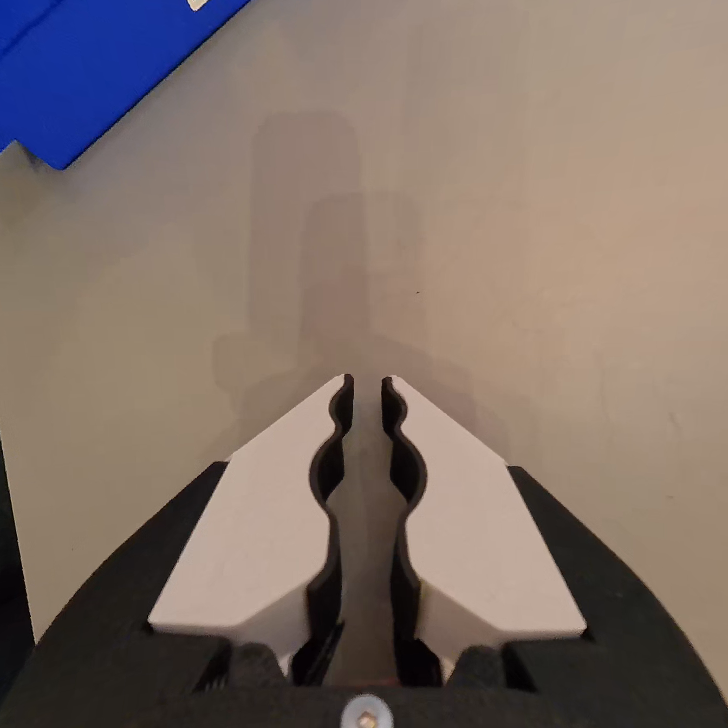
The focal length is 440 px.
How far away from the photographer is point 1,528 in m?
0.240

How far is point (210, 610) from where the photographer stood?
6.1 cm

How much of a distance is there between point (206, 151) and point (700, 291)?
225 mm

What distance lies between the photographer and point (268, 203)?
213mm

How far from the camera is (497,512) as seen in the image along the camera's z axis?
0.080 meters

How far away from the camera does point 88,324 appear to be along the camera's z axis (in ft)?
0.708

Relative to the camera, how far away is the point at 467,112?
7.84 inches

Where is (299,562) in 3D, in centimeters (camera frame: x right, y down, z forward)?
(-1.1, 3.3, 6.9)

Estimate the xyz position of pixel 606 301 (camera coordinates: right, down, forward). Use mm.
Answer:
(81, -19, 149)

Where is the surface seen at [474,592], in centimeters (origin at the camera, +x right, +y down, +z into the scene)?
(1.8, 3.6, 6.4)

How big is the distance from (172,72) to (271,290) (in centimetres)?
16.9

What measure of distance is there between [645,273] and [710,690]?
0.131 m

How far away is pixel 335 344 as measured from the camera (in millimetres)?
173

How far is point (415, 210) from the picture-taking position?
187 mm

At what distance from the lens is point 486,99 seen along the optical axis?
199 mm
